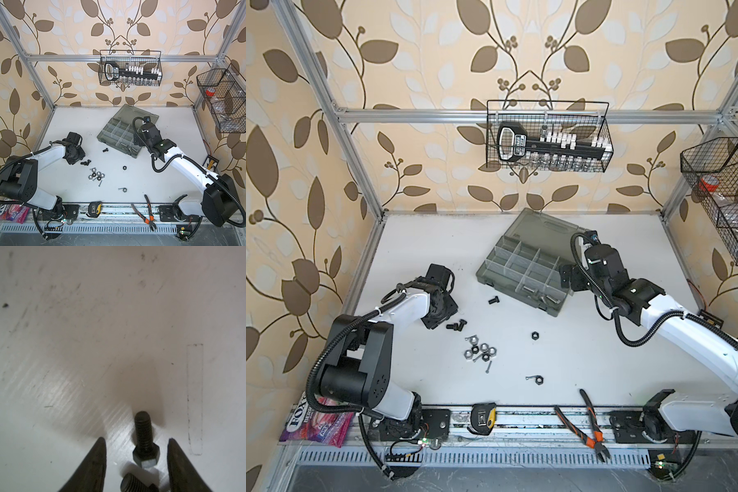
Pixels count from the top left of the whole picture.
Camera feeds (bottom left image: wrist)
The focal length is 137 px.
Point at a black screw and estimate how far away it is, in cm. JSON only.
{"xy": [144, 438], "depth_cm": 9.6}
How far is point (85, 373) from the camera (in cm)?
8.9
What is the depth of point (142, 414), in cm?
9.6
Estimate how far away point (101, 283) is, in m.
0.079
